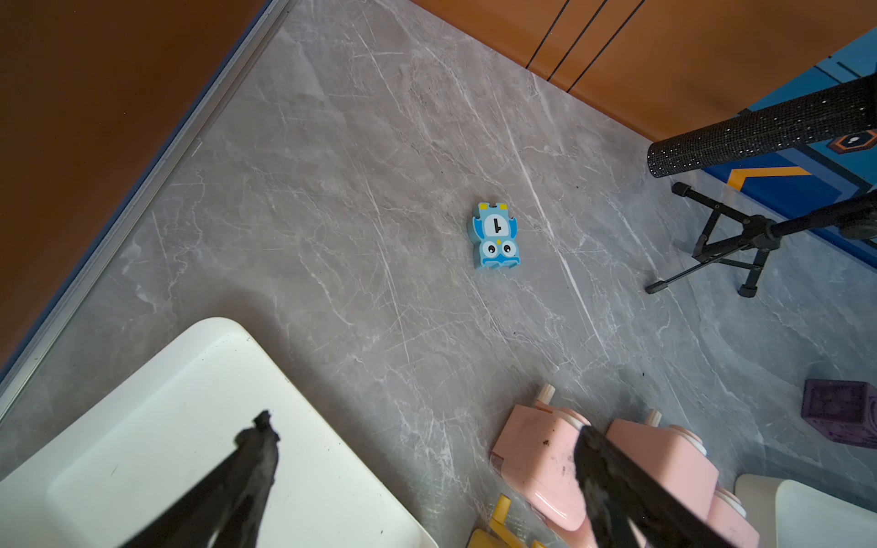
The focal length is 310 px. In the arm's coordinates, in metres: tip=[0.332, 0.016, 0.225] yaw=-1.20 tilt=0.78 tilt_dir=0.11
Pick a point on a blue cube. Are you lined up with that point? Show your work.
Blue cube: pixel (496, 237)
Spot straight below the gripper: (374, 390)
Gap right in the image: about 0.125 m
Gap up in the image: about 0.149 m
Image right, in the arm's axes = (cos(yaw), sin(yaw)) = (cos(-1.20), sin(-1.20)) = (0.362, -0.932)
Image up, in the arm's axes = (-sin(yaw), cos(yaw)) = (0.932, 0.362)
Move = gap right * image right + gap up * image up = 0.125 * (0.362, -0.932) + 0.149 * (0.932, 0.362) = (0.184, -0.063) m
New position = tip + move = (0.332, 0.016) + (0.184, -0.063) = (0.516, -0.047) m
Distance to move = sqrt(0.184^2 + (-0.063)^2) = 0.194 m
Lined up (within 0.02 m)? 0.194 >= 0.02, so no
